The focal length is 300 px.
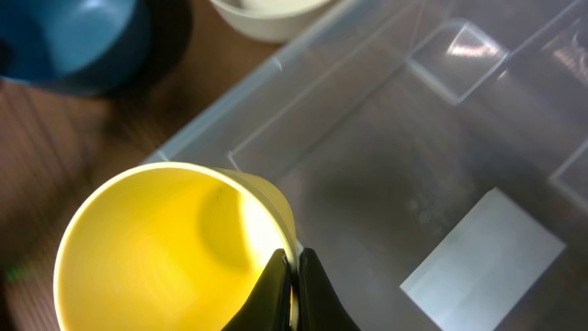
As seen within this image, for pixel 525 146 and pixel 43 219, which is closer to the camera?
pixel 525 146

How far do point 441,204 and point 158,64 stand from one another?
12.84 inches

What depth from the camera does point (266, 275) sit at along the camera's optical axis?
76mm

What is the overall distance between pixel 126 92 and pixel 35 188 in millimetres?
135

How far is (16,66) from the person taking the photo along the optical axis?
302 mm

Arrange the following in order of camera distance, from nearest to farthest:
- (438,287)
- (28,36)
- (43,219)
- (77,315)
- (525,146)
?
(77,315)
(438,287)
(525,146)
(43,219)
(28,36)

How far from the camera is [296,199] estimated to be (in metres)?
0.28

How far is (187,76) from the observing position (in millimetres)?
325

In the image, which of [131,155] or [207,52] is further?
[207,52]

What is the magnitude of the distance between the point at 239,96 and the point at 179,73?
19.9cm

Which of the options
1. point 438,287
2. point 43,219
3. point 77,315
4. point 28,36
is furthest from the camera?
point 28,36

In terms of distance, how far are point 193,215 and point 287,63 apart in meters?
0.10

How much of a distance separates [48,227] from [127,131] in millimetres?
120

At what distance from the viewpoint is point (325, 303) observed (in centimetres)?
6.3

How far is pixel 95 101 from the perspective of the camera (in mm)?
328

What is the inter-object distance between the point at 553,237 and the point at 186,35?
412mm

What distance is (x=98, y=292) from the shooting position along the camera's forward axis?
106 millimetres

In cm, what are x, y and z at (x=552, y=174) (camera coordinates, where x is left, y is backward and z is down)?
(-23.5, -26.6, 0.9)

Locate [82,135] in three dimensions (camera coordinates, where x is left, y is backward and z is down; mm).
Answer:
(225, -317, -31)

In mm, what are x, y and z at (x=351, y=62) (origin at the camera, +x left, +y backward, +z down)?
(-46, -229, -78)

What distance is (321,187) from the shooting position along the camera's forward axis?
281 mm

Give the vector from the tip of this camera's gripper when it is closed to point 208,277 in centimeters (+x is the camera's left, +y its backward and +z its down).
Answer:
(4.1, -5.1, 2.1)

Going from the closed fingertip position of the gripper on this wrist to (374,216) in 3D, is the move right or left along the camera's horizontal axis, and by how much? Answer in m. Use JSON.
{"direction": "right", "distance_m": 0.075}

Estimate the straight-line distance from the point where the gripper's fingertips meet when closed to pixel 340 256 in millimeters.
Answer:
179

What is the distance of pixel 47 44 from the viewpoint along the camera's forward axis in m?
0.34

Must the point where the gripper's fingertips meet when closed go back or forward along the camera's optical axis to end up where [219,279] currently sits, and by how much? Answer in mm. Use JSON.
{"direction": "forward", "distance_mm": 54}

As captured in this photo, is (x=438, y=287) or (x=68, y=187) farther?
(x=68, y=187)
